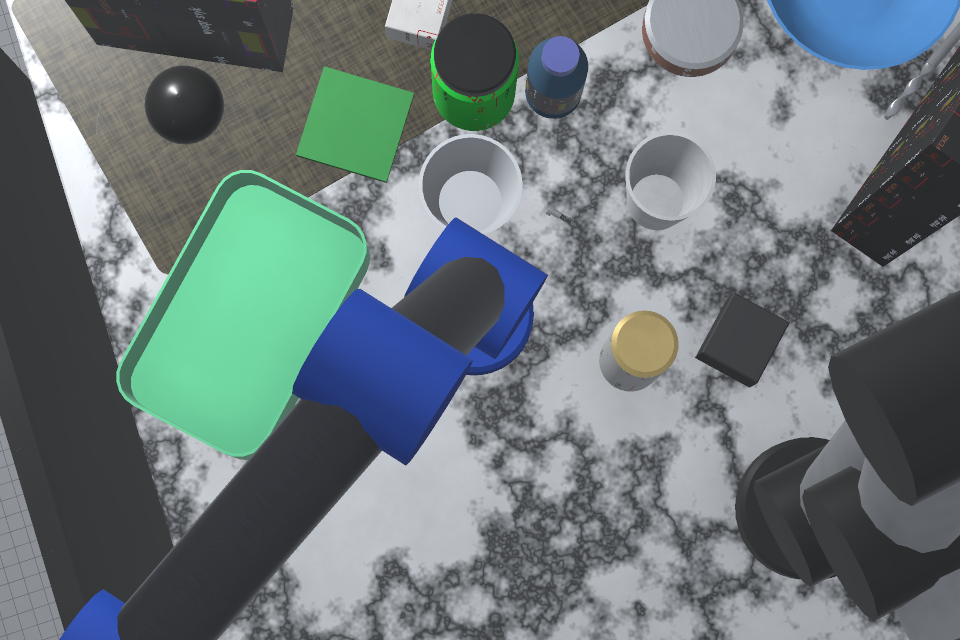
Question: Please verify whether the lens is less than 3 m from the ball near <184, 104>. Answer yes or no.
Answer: yes

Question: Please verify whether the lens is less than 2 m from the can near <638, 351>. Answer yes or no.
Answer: yes

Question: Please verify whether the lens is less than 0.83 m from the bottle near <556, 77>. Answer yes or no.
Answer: no

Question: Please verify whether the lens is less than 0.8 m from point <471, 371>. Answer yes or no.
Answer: no

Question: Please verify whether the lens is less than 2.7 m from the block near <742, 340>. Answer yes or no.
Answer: yes

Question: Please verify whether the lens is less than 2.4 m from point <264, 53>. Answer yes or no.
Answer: yes

